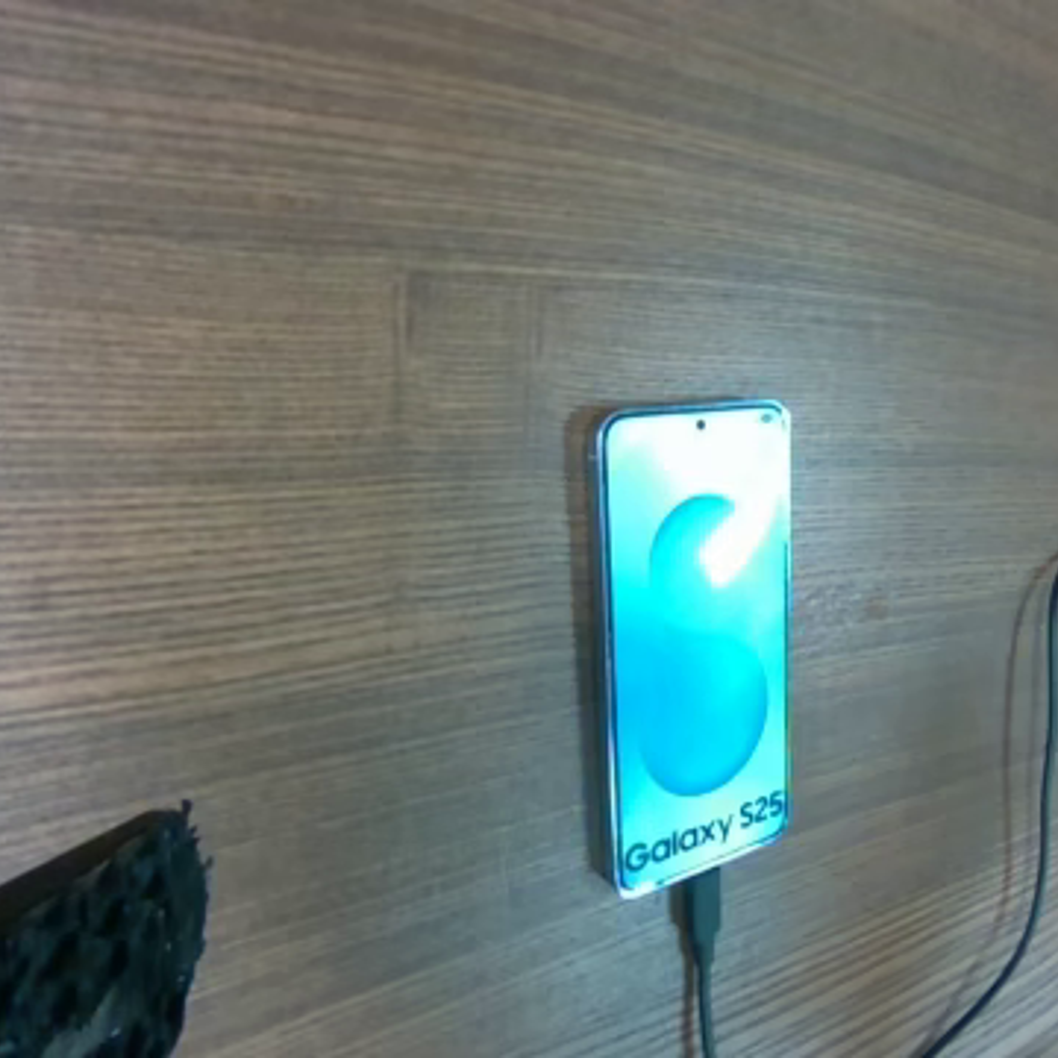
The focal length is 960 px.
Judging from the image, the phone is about 144 mm long.
